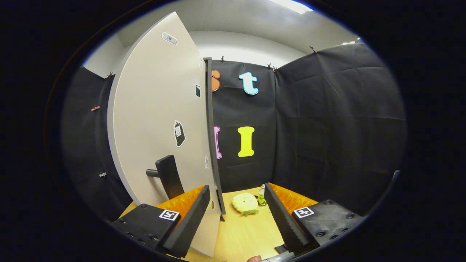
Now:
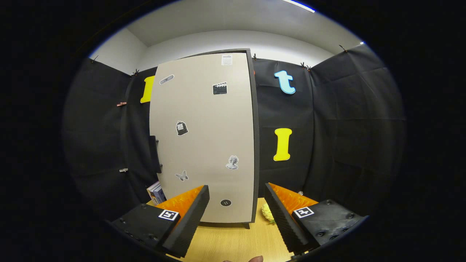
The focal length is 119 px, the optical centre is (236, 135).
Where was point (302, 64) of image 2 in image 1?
[268, 65]
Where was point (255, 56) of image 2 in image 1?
[222, 58]
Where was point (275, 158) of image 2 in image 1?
[239, 155]
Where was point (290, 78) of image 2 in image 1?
[254, 80]
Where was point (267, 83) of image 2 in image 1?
[231, 84]
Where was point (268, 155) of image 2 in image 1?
[232, 152]
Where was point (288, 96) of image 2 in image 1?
[250, 97]
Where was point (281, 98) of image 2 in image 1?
[244, 98]
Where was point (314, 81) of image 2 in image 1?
[278, 81]
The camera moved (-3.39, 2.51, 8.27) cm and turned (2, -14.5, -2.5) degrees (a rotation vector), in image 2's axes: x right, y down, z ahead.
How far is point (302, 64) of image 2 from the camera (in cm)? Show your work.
Same point in image 1: (268, 65)
Lens distortion: too large to triangulate
Estimated depth: about 90.0 cm
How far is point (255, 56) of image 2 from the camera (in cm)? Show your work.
Same point in image 1: (222, 58)
Lens distortion: too large to triangulate
Estimated depth: about 86.4 cm
